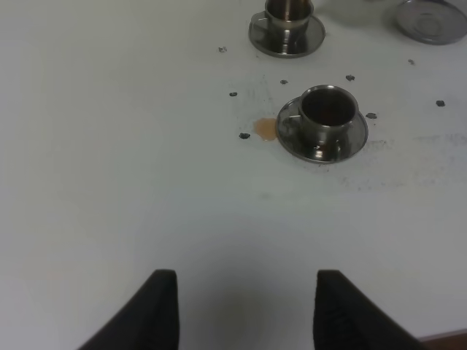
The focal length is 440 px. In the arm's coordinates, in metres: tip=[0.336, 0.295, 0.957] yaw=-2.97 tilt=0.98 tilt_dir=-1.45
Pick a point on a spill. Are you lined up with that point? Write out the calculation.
Spill: at (265, 127)
Spot straight below the gripper: below the image
Offset right in the image ~ 0.044 m
Offset up in the image ~ 0.254 m
Image right, in the arm's axes = (cos(yaw), sin(yaw)) = (cos(-2.97), sin(-2.97)) = (-0.985, -0.171)
Image up, in the arm's axes = (-sin(yaw), cos(yaw)) = (0.171, -0.985)
Move = offset right * image right + offset up * image up = 0.044 * (-0.985, -0.171) + 0.254 * (0.171, -0.985) = (0.000, -0.258) m
Target = tip + move = (0.336, 0.295) + (0.000, -0.258) = (0.336, 0.037) m
Distance to move = sqrt(0.000**2 + (-0.258)**2) = 0.258 m
Lined up (within 0.02 m)? 0.258 >= 0.02, so no
